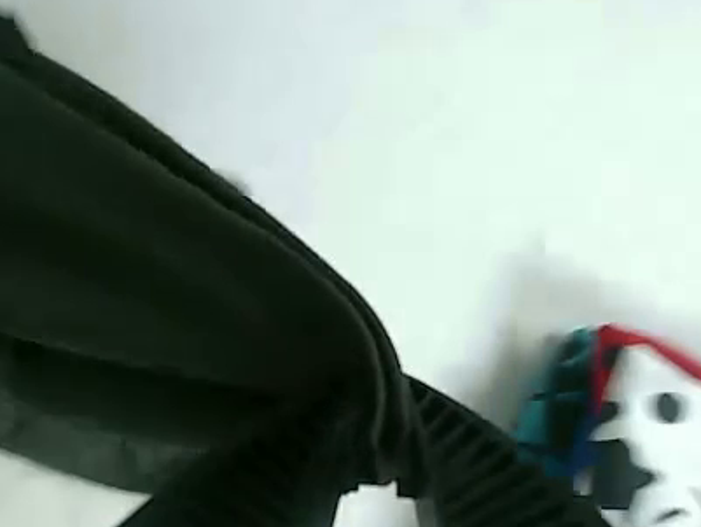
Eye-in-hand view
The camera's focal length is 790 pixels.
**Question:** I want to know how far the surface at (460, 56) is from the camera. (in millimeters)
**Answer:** 315

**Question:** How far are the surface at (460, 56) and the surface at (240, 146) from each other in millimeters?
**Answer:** 95

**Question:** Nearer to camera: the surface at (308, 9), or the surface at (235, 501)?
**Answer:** surface at (235, 501)

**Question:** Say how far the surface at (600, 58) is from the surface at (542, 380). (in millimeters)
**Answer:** 136

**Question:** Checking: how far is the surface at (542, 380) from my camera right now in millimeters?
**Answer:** 301

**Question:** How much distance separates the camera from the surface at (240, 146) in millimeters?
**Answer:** 299

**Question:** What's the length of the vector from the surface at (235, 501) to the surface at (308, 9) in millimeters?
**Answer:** 244

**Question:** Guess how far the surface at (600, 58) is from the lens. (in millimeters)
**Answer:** 323

